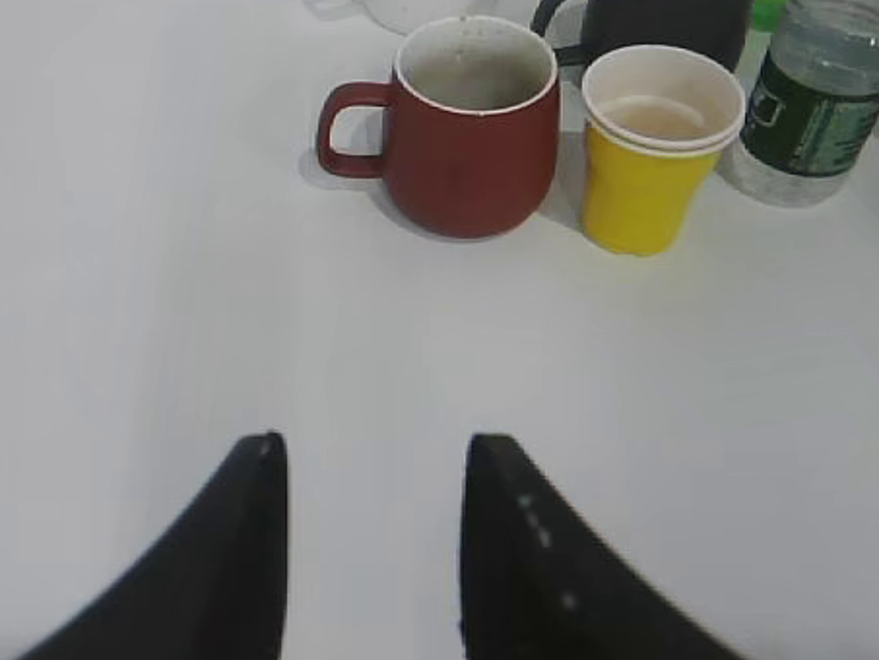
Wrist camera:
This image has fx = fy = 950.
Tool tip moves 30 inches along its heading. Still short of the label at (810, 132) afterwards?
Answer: No.
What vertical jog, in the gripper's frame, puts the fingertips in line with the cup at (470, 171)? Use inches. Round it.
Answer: 2 inches down.
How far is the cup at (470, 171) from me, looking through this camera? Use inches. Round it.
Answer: ~17 inches.
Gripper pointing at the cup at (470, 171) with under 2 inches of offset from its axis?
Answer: No.
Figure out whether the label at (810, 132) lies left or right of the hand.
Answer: Right.
